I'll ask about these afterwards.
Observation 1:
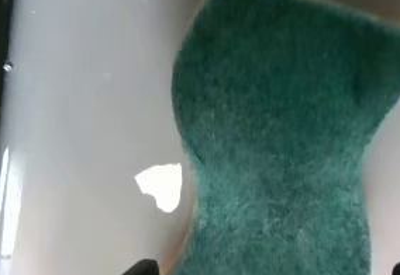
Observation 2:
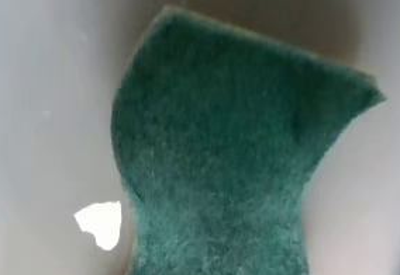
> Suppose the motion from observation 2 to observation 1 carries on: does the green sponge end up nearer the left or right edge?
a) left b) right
b
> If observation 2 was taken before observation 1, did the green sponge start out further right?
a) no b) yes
a
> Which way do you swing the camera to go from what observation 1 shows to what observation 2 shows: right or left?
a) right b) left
a
